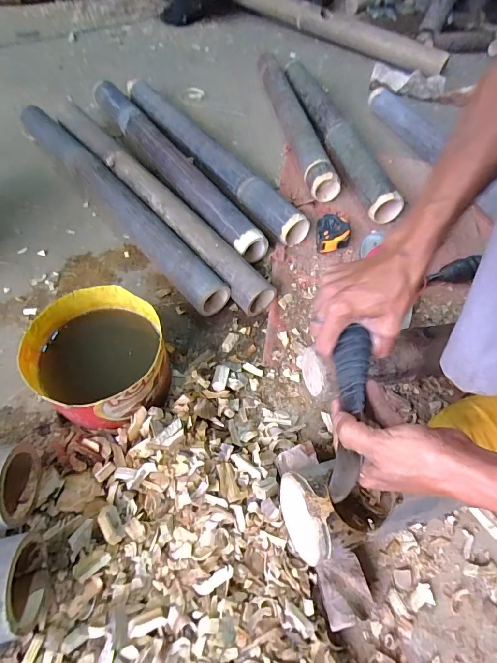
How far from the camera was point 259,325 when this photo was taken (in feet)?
1.784

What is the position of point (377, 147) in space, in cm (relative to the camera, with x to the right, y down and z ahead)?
(28.7, -40.8, 80.3)

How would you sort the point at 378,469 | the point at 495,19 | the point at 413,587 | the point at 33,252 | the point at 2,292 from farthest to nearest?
the point at 495,19 → the point at 33,252 → the point at 2,292 → the point at 413,587 → the point at 378,469

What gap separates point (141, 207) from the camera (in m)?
0.598

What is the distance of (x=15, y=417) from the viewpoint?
0.443 m

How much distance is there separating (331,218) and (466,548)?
0.499 m

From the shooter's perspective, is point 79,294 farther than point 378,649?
Yes

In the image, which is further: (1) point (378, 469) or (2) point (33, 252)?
(2) point (33, 252)

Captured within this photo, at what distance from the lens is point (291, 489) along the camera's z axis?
0.334 meters

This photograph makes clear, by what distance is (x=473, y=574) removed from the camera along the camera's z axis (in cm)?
37.6

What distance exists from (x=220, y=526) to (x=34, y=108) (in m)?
0.921

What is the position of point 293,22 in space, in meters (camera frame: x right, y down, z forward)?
(0.150, -1.032, 1.211)

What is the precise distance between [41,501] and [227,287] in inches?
13.29

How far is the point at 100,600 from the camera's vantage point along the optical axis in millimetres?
339

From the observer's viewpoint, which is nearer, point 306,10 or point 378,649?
point 378,649

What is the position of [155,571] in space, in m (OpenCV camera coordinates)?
(-0.090, 0.234, 0.353)

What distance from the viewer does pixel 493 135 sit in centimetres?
29.2

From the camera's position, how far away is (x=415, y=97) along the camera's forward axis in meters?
0.967

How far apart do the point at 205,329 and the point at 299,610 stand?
34.8 centimetres

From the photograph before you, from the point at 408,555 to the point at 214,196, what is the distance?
567 millimetres

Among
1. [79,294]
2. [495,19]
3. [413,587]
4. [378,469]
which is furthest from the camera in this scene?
[495,19]

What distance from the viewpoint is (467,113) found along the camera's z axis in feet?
1.002

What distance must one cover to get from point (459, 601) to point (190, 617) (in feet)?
0.872
